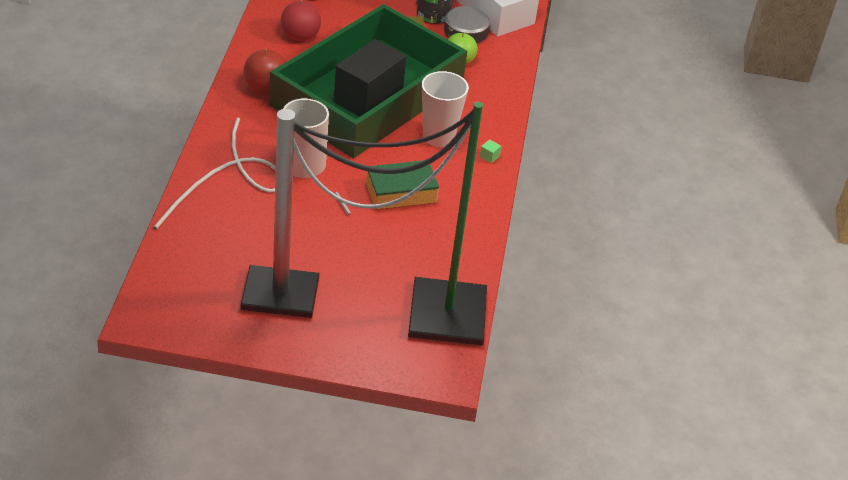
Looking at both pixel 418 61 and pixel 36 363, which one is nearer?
pixel 418 61

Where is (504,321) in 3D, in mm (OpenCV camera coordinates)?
(186, 188, 3371)

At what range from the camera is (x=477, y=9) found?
278.5 cm

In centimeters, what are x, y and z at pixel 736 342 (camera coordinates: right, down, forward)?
(72.5, 23.8, 338.9)

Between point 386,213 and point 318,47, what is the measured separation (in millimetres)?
374

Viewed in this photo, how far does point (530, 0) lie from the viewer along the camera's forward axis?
109.30 inches

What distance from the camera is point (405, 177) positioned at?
241.1 centimetres

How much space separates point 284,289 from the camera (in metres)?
2.22

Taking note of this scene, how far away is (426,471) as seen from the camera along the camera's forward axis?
9.970ft

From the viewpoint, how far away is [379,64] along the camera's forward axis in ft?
8.36

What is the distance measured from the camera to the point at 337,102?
2585 millimetres

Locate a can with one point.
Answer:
(467, 23)

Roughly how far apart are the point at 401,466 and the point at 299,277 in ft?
2.96

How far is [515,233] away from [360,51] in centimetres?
111.9

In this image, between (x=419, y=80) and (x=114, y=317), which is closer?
(x=114, y=317)

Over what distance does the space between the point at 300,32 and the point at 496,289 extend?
690 millimetres

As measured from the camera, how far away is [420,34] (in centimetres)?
266.4

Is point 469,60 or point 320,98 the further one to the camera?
point 469,60
